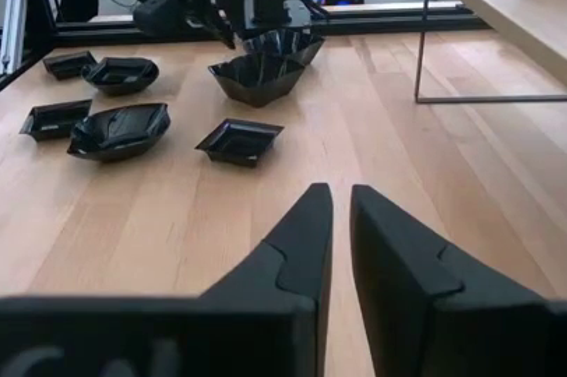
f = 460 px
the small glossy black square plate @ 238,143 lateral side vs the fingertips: left
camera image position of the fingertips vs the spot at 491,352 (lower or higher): higher
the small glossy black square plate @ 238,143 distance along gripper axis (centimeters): 30.0
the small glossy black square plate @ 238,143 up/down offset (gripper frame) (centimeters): 9.6 down
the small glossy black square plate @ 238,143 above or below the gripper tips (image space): above
